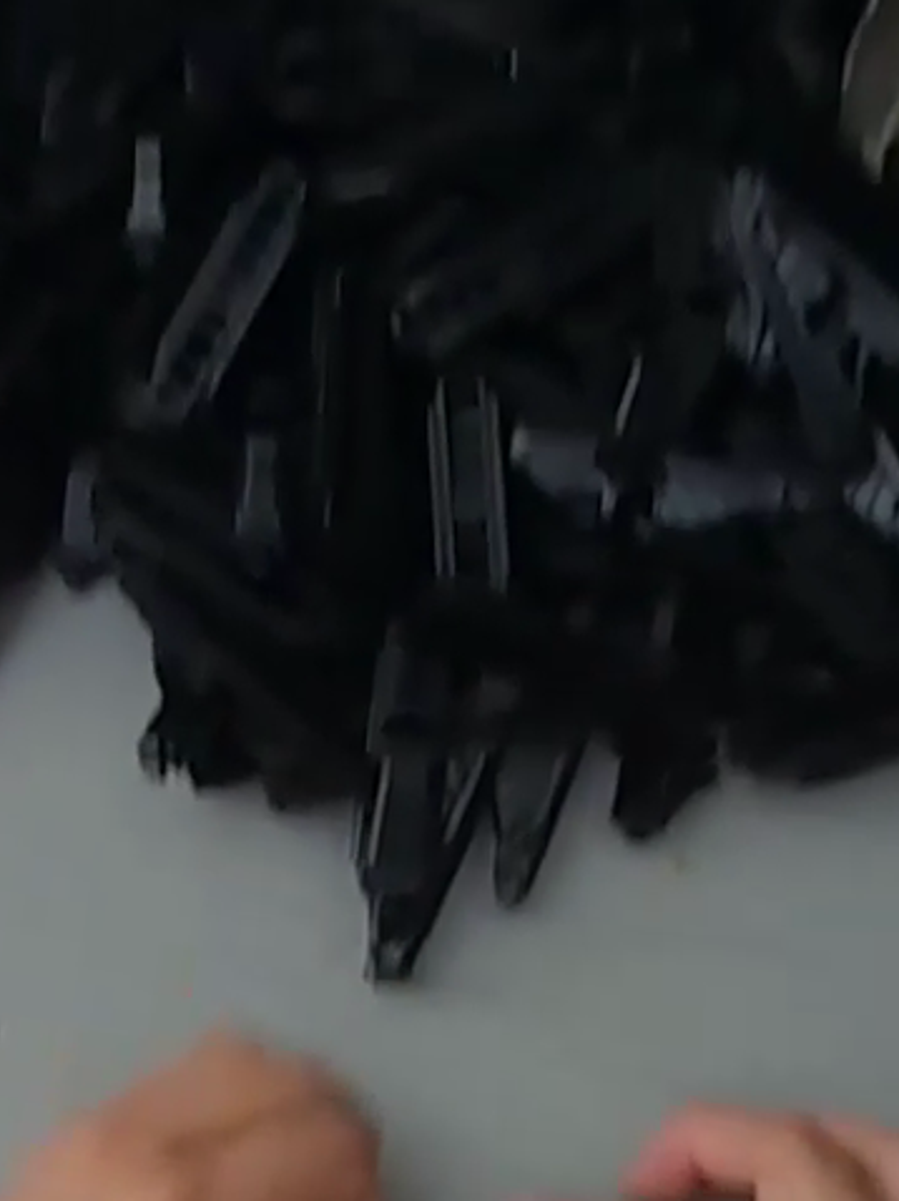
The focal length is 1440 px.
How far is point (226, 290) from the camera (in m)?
0.388
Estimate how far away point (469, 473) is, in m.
0.394
